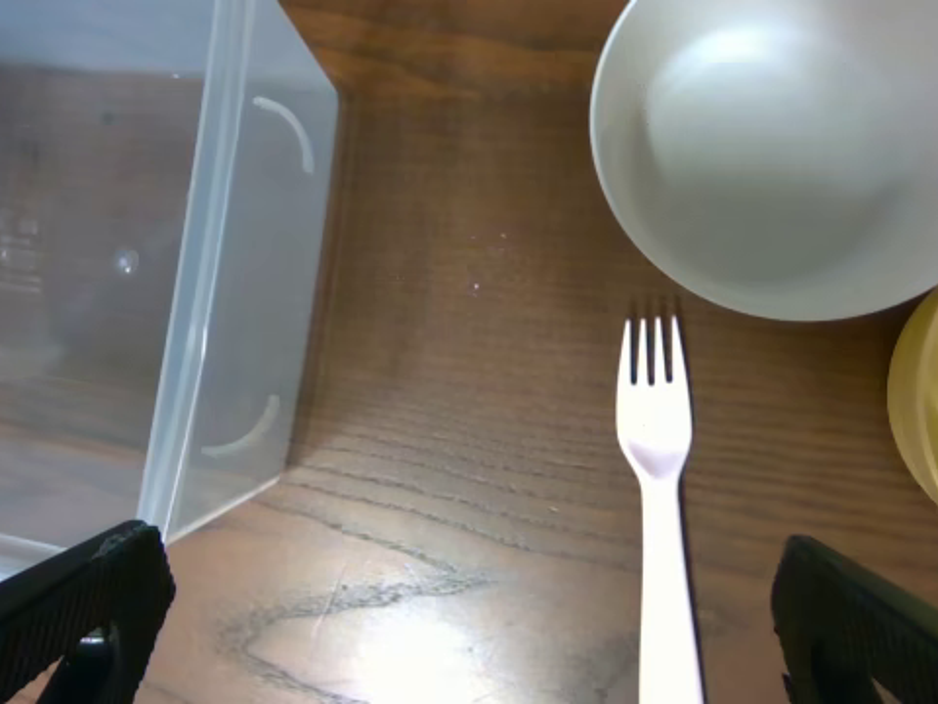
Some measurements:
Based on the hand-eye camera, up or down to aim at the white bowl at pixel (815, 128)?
up

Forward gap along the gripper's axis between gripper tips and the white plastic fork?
12.6 cm

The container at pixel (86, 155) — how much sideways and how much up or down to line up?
left: 16.1 cm and up: 3.5 cm

